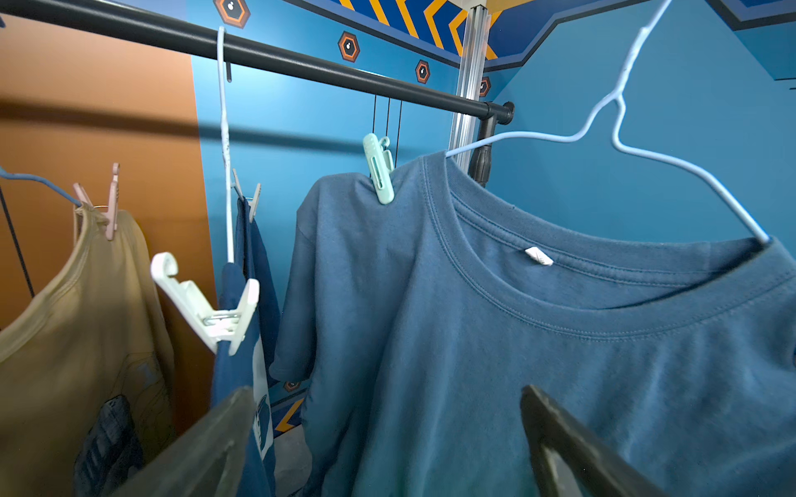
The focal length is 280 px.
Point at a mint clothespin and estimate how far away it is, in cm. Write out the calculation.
Location: (379, 172)
Endpoints: (374, 134), (387, 203)
Span in pixels = sqrt((387 - 374)^2 + (203 - 134)^2) = 70 px
Actual span: about 5.7 cm
Distance = focal length * actual span / span in pixels = 280 * 5.7 / 70 = 22.8 cm
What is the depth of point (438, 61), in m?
0.666
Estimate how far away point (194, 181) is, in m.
0.433
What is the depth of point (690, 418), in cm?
17.1
